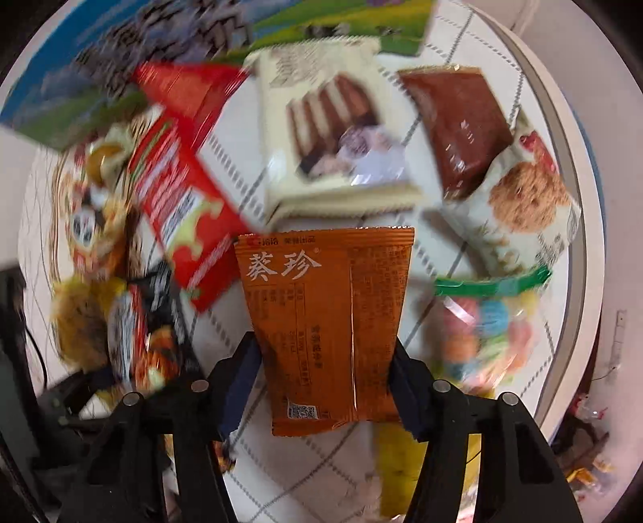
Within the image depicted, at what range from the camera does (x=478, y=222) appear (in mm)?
106

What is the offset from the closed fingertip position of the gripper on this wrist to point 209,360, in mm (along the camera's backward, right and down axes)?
(0, -66, 15)

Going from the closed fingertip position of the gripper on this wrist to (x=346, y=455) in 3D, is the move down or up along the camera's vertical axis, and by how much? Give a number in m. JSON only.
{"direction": "down", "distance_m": 0.076}

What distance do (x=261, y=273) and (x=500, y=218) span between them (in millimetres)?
121

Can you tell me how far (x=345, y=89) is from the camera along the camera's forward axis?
11.3 cm

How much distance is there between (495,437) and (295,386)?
8.1 centimetres

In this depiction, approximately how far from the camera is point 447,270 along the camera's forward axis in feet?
0.38

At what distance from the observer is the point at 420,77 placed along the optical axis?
109mm

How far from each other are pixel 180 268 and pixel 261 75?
130 millimetres

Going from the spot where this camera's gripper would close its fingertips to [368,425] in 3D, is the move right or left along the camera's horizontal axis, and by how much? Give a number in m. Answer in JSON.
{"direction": "right", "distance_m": 0.027}

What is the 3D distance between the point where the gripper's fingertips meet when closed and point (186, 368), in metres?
0.09

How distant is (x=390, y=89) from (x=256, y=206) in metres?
0.10

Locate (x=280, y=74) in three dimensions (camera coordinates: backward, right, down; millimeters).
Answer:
(-116, -24, -123)

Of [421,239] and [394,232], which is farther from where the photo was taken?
[421,239]

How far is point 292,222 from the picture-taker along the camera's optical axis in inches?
4.61

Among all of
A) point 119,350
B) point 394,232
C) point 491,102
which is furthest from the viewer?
point 119,350

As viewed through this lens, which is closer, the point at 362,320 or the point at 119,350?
the point at 362,320

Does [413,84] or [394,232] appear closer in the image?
[394,232]

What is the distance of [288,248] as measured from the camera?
0.274 ft

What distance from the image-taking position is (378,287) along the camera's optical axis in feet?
0.27

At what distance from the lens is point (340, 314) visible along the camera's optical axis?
0.09m

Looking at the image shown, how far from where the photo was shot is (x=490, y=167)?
0.10 m

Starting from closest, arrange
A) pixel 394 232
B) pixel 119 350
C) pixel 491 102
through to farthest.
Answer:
pixel 394 232
pixel 491 102
pixel 119 350

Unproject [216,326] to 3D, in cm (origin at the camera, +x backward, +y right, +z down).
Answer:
(-12.8, -5.7, 3.0)

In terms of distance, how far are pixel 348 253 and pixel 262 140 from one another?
83mm

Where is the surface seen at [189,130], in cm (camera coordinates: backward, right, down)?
(-12.4, -8.3, -9.0)

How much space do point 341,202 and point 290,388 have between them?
8.7 centimetres
